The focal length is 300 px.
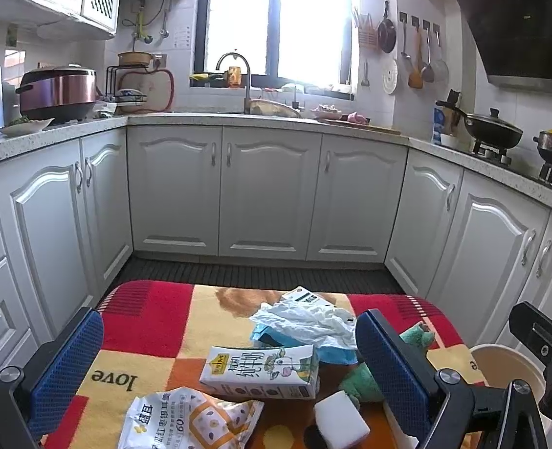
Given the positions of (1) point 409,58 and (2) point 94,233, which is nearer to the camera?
(2) point 94,233

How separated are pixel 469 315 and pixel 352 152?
88.1 cm

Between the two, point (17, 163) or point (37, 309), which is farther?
point (37, 309)

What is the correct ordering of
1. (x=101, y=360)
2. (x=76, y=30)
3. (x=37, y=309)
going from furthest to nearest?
(x=76, y=30) → (x=37, y=309) → (x=101, y=360)

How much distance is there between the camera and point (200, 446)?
20.5cm

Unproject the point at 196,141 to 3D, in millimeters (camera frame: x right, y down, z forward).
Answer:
(-345, -371, 1275)

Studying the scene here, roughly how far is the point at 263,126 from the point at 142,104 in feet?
2.856

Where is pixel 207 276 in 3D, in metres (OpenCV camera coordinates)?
(-0.325, 0.251, 1.402)

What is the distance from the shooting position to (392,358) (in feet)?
0.282

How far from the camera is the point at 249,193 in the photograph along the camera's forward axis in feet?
4.584

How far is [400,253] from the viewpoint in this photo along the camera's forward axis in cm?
145.5

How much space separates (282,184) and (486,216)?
2.960 feet

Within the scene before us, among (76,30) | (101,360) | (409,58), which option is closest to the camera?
(101,360)

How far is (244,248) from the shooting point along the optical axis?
4.923 ft

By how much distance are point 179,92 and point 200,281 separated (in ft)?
3.774

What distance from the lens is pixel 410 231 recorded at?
4.500 ft

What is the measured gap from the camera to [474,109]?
1455 millimetres

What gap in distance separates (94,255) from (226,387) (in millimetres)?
954

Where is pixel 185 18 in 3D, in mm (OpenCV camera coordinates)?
(-508, -1289, 1498)

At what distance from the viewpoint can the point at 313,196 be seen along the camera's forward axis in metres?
1.434

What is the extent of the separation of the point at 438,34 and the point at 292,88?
106.5cm

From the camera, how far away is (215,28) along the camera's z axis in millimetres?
1713

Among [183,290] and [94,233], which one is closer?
[183,290]
